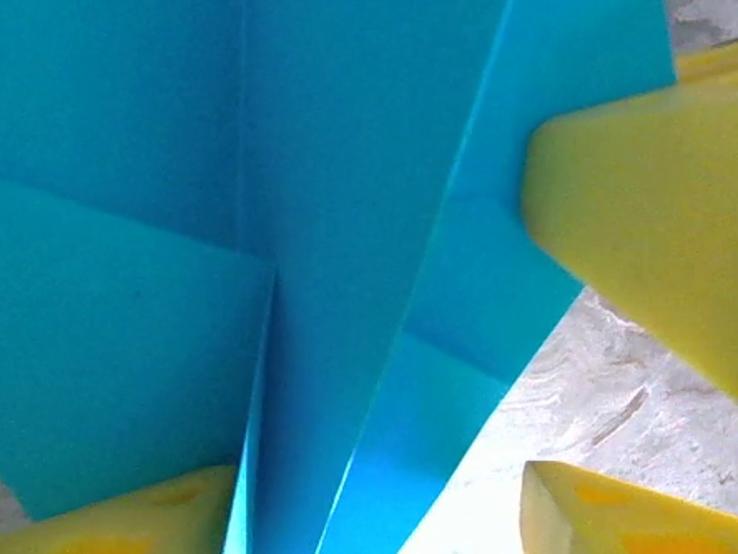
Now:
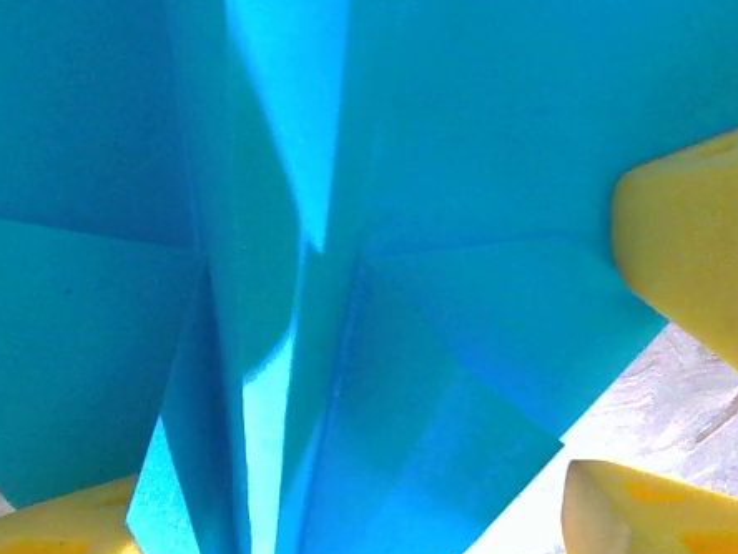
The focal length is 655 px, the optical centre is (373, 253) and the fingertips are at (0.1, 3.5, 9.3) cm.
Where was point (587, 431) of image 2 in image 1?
[497, 428]
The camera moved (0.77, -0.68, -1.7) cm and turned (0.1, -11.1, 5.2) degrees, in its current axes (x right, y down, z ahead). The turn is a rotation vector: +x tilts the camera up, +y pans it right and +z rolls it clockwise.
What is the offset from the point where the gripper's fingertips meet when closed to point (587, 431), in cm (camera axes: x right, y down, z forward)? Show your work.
Match in image 1: (497, 428)
Lens distortion: small
Corrected for the turn = (497, 428) rotated by (-0.1, 11.1, -5.2) degrees = (652, 421)
Disparity in x = 652 - 587 = 65 px
Pixels from centre = 652 - 373 = 279 px
Depth = (focal length · move right - pixels from centre · move ahead) / disparity = (655 · 0.77 - 279 · (-1.7)) / 65 = (504.35 - (-474.3)) / 65 = 978.65 / 65 = 15.1 cm
Right of the camera = (x - centre x) · depth / focal length = (587 - 373) · 15.1 / 655 = 4.9 cm
Down from the camera = (y - centre y) · depth / focal length = (431 - 253) · 15.1 / 655 = 4.1 cm
From the fingertips = (right, down, depth) - fingertips = (4.9, 4.1, 15.1) - (0.1, 3.5, 9.3) = (4.8, 0.6, 5.8) cm
If I closed now, would that point be between the fingertips? no
